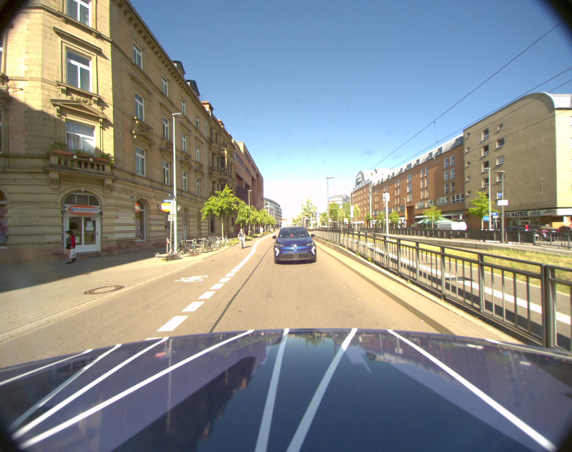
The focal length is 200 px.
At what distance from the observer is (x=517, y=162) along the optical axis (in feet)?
96.3

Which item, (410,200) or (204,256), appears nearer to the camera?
(204,256)

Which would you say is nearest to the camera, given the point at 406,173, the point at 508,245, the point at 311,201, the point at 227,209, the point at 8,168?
the point at 8,168

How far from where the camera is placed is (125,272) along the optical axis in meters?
8.42

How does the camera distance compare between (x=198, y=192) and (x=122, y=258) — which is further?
(x=198, y=192)

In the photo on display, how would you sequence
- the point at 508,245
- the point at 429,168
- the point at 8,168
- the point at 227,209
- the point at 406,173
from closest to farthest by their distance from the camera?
1. the point at 8,168
2. the point at 508,245
3. the point at 227,209
4. the point at 429,168
5. the point at 406,173

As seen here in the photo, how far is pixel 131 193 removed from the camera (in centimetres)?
1321

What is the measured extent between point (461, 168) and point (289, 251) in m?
48.6

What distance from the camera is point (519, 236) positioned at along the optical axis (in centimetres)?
1205

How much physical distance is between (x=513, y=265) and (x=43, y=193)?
2092cm

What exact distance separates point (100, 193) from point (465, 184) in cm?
5230

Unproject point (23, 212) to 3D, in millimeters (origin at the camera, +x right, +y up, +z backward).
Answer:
(-12897, 785, -9811)

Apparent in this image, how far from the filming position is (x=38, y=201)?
9.88m

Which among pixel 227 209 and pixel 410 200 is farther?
pixel 410 200

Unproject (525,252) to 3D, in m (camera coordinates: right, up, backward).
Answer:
(11.59, -1.18, -9.78)

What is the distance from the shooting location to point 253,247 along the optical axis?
17724 mm

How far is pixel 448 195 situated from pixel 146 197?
53666mm

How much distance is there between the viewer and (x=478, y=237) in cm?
1460

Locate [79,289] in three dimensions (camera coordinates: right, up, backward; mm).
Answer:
(-6139, -1821, -5944)

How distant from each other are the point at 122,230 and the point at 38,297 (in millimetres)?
8169

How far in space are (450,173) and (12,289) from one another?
5801 cm

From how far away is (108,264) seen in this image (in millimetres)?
9941

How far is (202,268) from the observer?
9.02 meters
